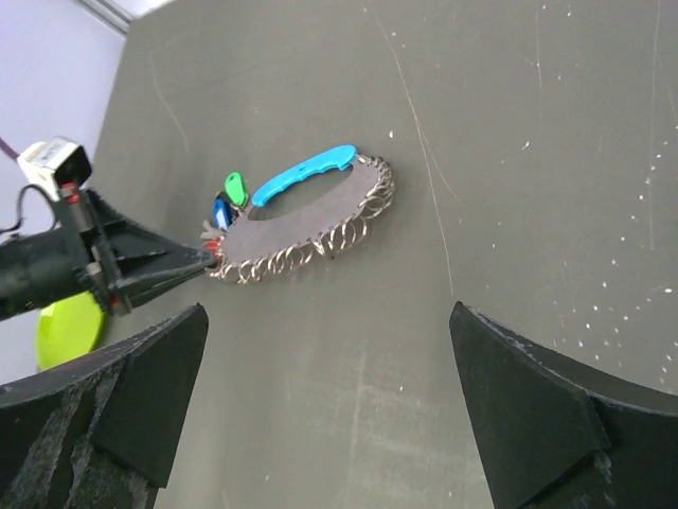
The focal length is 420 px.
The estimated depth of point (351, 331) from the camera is 34 centimeters.
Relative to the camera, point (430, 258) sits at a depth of 32 centimeters.
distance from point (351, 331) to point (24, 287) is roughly 25 centimeters
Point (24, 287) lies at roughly 30 centimeters from the camera.
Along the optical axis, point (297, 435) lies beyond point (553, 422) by 26 centimeters.
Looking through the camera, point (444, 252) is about 31 centimeters away.
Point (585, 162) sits 28 centimeters from the camera.
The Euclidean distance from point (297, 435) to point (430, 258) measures 18 centimeters.
